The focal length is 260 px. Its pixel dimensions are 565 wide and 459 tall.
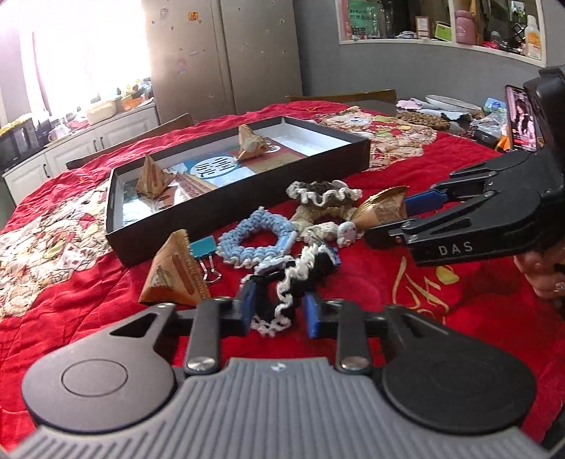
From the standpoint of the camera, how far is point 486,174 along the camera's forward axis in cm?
15.7

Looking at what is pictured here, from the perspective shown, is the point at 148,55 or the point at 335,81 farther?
the point at 335,81

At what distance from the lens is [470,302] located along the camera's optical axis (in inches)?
5.67

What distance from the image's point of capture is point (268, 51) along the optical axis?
1347 millimetres

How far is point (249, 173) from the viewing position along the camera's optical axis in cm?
34.0

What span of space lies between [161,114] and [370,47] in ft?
3.826

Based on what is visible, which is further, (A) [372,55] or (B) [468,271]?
(A) [372,55]

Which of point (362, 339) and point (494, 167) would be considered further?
point (494, 167)

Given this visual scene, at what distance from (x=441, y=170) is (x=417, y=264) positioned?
0.238 metres

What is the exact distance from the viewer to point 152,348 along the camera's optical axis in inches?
2.48

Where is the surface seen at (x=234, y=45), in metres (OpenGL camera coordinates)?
(-0.259, 1.032, -1.246)

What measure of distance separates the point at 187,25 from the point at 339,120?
3.918 feet

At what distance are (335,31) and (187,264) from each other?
1533mm

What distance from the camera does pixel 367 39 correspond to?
3.346ft

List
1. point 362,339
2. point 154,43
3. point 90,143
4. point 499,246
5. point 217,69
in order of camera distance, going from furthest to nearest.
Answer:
point 90,143 → point 217,69 → point 154,43 → point 499,246 → point 362,339

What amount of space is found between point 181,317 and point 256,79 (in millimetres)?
1601

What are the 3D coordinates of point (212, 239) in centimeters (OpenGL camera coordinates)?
(-6.0, -1.4, -22.8)

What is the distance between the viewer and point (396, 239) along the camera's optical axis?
0.182 metres

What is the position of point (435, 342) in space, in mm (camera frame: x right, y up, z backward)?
(46, -35, -62)

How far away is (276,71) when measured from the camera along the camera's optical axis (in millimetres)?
1430

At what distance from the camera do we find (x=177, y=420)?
0.127ft

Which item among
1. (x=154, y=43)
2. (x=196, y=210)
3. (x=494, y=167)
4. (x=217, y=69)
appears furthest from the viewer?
(x=217, y=69)

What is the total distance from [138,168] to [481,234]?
0.433m
